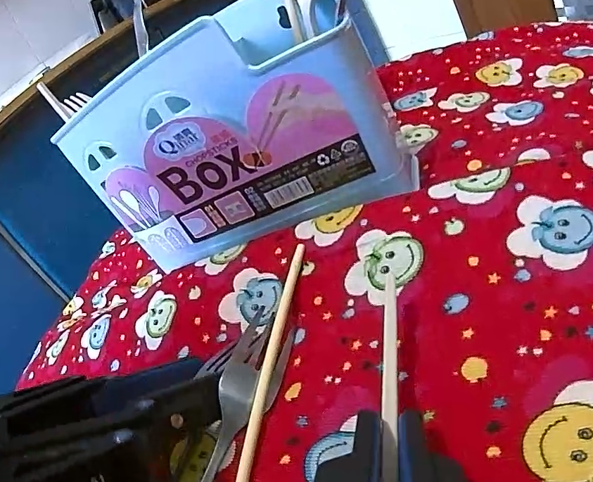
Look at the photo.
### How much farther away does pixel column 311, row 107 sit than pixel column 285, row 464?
Around 6.6 centimeters, I think.

